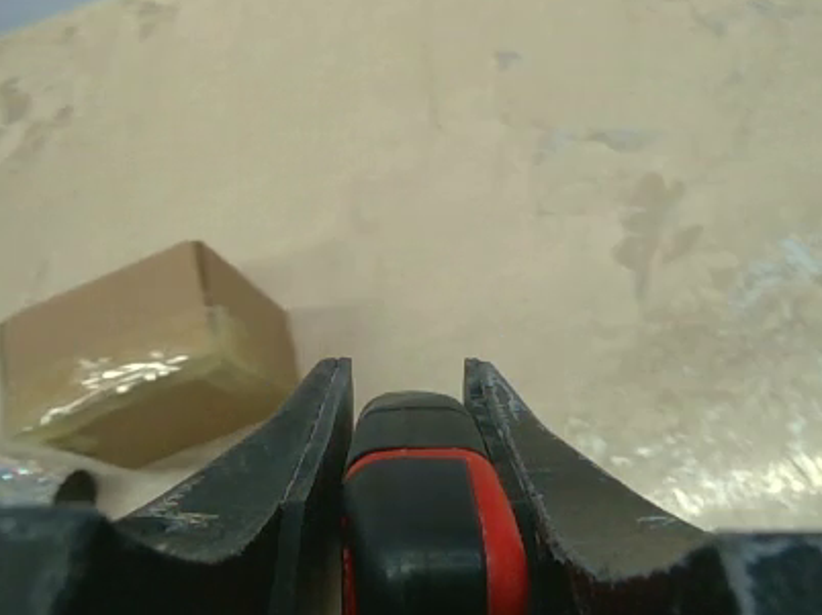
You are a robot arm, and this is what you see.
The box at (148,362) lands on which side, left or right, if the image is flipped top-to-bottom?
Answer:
Left
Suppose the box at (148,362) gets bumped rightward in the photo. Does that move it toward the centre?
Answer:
Yes
